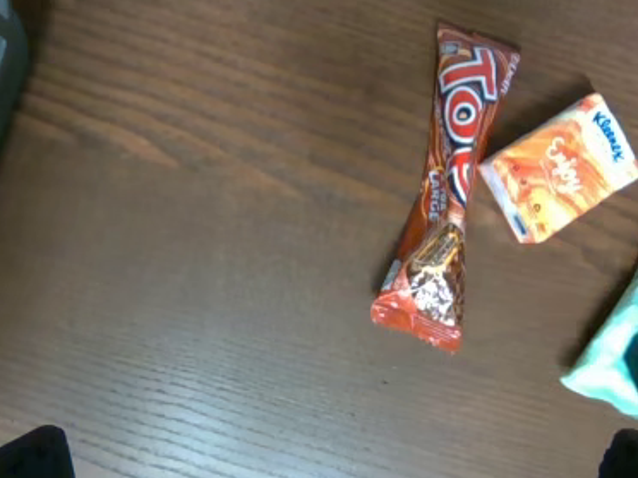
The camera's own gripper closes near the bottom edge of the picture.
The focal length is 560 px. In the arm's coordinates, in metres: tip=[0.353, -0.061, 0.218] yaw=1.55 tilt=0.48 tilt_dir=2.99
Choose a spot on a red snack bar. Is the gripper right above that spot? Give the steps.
Red snack bar: pixel (419, 302)
Spot straight below the gripper: (304, 327)
Error right in the picture: about 0.061 m
Error up in the picture: about 0.017 m
Picture right, in the arm's axes = (cos(yaw), sin(yaw)) = (cos(1.55), sin(1.55)) = (0.021, 1.000)
Picture up, in the arm's axes = (-sin(yaw), cos(yaw)) = (-1.000, 0.021)
Move = error right * picture right + error up * picture up = 0.061 * (0.021, 1.000) + 0.017 * (-1.000, 0.021) = (-0.016, 0.061) m
Target = tip + move = (0.353, -0.061) + (-0.016, 0.061) = (0.337, 0.000) m
Length of the move = sqrt((-0.016)^2 + 0.061^2) = 0.063 m
Lined up (within 0.02 m)? 0.063 >= 0.02, so no
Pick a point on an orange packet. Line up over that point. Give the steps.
Orange packet: pixel (553, 175)
Spot straight below the gripper: (304, 327)
Error right in the picture: about 0.131 m
Error up in the picture: about 0.086 m
Picture right, in the arm's axes = (cos(yaw), sin(yaw)) = (cos(1.55), sin(1.55)) = (0.021, 1.000)
Picture up, in the arm's axes = (-sin(yaw), cos(yaw)) = (-1.000, 0.021)
Move = error right * picture right + error up * picture up = 0.131 * (0.021, 1.000) + 0.086 * (-1.000, 0.021) = (-0.083, 0.133) m
Target = tip + move = (0.353, -0.061) + (-0.083, 0.133) = (0.270, 0.072) m
Length of the move = sqrt((-0.083)^2 + 0.133^2) = 0.157 m
Lined up to begin with (within 0.02 m)? 0.157 >= 0.02, so no
